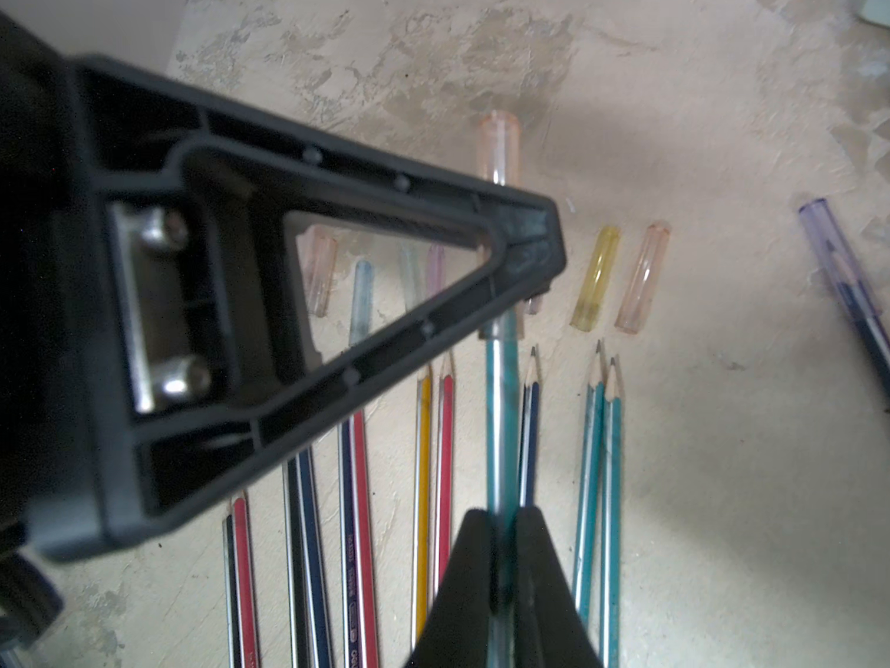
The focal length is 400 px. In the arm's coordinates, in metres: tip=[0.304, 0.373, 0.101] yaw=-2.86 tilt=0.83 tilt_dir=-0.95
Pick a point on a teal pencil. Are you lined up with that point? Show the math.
Teal pencil: pixel (498, 427)
Where the gripper would land if lowered vertically: (572, 498)
Error right in the image ~ -0.002 m
Error up in the image ~ 0.025 m
Image right, in the arm's axes = (cos(yaw), sin(yaw)) = (cos(-2.86), sin(-2.86)) = (-0.961, -0.278)
Image up, in the arm's axes = (-sin(yaw), cos(yaw)) = (0.278, -0.961)
Move = error right * image right + error up * image up = -0.002 * (-0.961, -0.278) + 0.025 * (0.278, -0.961) = (0.009, -0.023) m
Target = tip + move = (0.304, 0.373) + (0.009, -0.023) = (0.313, 0.350) m
Distance to move = sqrt(0.009**2 + (-0.023)**2) = 0.025 m
Lined up (within 0.02 m)? 0.025 >= 0.02, so no
